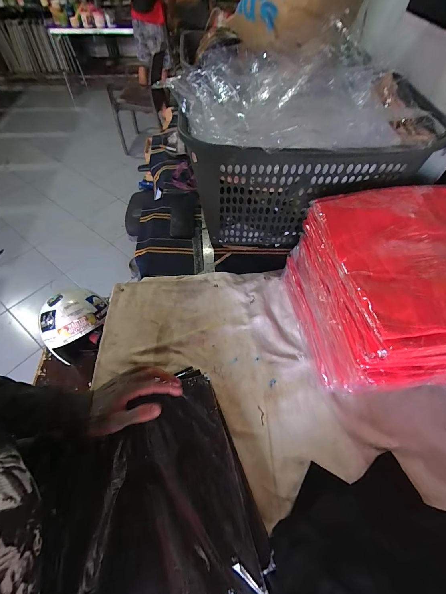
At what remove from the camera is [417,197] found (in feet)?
1.595

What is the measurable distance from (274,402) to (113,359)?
341 mm

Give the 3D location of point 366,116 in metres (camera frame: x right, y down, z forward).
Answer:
(0.287, -0.362, 0.556)

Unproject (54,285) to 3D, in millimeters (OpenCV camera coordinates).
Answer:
(-1061, -71, 1658)

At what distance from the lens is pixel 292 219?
0.690m

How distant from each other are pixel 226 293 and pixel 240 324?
8.9cm

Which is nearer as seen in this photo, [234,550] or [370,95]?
[234,550]

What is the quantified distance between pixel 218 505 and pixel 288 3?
1.003 meters

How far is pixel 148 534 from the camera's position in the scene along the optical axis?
362 millimetres

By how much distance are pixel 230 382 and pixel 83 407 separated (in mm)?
271

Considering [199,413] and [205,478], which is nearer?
[205,478]

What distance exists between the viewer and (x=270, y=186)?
1.993 ft

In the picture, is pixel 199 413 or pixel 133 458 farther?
pixel 199 413

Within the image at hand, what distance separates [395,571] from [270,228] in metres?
0.649

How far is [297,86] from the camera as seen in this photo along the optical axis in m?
0.606

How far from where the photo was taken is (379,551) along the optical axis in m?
0.325

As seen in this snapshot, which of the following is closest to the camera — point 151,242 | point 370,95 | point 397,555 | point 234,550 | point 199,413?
point 397,555

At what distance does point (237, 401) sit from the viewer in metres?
0.527

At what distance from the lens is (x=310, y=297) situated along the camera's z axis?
1.747 feet

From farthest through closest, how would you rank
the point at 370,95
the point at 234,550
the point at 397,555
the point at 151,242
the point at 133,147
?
1. the point at 133,147
2. the point at 151,242
3. the point at 370,95
4. the point at 234,550
5. the point at 397,555

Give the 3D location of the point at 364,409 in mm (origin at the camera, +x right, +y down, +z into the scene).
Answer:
(273, 219, 525)

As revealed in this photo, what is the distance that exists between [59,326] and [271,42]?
3.171 ft

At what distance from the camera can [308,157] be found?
1.781ft
